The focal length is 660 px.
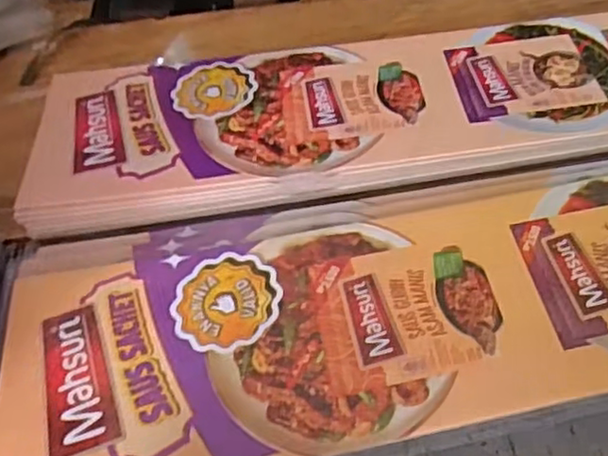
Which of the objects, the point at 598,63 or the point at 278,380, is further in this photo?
the point at 598,63

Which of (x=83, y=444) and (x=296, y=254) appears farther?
(x=296, y=254)

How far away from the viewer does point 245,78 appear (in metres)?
0.438

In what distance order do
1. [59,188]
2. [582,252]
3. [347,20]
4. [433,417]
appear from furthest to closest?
1. [347,20]
2. [59,188]
3. [582,252]
4. [433,417]

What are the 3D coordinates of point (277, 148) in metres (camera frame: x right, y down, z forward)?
(-0.015, -0.046, 0.388)

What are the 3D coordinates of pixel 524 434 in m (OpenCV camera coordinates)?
(0.099, 0.093, 0.284)

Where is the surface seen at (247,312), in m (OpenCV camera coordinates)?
(-0.027, 0.041, 0.329)

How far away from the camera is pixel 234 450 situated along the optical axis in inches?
11.25

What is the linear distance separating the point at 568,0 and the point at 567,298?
282 mm

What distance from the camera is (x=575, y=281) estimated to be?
31.5cm

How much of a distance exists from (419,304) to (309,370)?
2.48 inches

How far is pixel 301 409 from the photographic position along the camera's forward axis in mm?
293

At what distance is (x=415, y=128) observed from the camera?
387mm

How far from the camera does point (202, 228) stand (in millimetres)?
378

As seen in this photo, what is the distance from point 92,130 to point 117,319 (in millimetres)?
139

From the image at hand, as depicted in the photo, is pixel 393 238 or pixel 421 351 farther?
pixel 393 238

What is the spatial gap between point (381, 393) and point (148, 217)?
16.4 cm

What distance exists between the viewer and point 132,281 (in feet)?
1.137

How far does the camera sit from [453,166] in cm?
37.2

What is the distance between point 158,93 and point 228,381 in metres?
0.210

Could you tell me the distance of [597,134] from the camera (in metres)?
0.363

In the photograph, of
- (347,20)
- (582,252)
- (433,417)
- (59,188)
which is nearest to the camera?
(433,417)

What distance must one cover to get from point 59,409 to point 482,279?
204mm
